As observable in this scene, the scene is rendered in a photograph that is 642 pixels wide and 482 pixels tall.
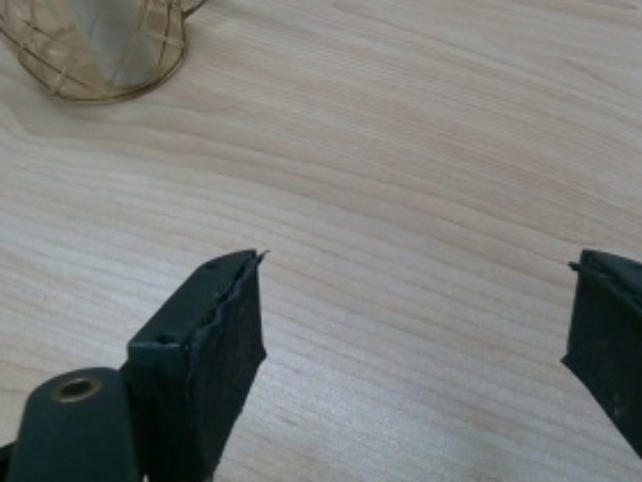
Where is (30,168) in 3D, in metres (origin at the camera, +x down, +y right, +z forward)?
(-0.028, -0.112, 0.205)

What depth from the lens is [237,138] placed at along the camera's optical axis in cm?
20.6

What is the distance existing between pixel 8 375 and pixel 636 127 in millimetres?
242

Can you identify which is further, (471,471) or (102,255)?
(102,255)

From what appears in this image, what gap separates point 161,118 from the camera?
8.50 inches

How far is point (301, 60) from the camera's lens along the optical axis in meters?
0.23

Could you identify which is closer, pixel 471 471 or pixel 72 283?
pixel 471 471

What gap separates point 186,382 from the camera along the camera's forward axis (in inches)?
2.70

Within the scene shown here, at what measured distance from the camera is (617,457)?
0.13 metres

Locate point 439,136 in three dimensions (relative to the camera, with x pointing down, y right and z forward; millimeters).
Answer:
(-42, 48, 198)

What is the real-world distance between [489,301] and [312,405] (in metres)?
0.06

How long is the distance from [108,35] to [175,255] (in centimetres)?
9.3

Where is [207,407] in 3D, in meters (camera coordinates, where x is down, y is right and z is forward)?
(0.024, -0.016, 0.075)

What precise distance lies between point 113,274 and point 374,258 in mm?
88

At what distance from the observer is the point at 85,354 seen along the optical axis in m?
0.16

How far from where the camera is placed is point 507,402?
13.9 cm

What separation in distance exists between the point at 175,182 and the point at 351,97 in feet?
0.27

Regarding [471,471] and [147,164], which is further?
[147,164]

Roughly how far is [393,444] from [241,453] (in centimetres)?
4.2

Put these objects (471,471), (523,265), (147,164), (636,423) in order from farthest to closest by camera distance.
(147,164) > (523,265) > (471,471) > (636,423)

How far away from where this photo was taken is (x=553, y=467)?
0.13 meters

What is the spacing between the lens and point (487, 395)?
14.1 cm

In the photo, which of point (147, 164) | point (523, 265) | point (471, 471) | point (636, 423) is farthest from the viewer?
point (147, 164)
